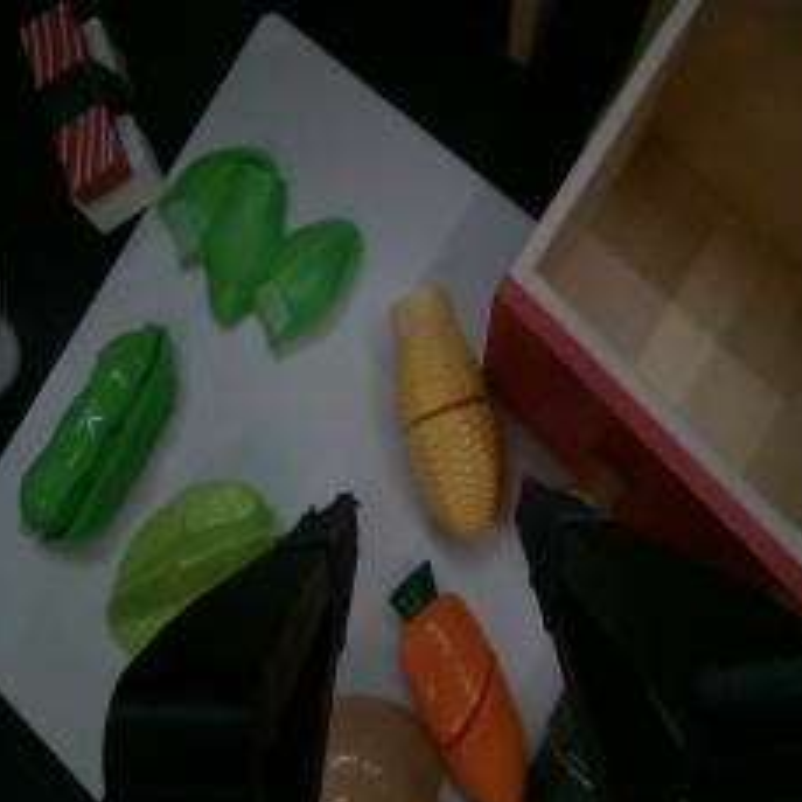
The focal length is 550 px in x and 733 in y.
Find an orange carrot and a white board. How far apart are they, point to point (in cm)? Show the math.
Orange carrot: at (460, 691), depth ≈ 20.0 cm
White board: at (348, 141), depth ≈ 27.3 cm
Gap in the image plane ≈ 18.7 cm
Depth gap = 27.3 − 20.0 = 7.3 cm
Straight-line distance = √(gap in the image plane² + depth gap²) = √(18.7² + 7.3²) = 20.1 cm
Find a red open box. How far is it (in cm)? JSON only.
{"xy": [716, 264], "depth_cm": 24.7}
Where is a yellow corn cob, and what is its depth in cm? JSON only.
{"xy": [446, 415], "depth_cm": 21.3}
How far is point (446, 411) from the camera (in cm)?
21.3
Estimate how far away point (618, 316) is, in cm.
24.8
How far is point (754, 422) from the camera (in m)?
0.235
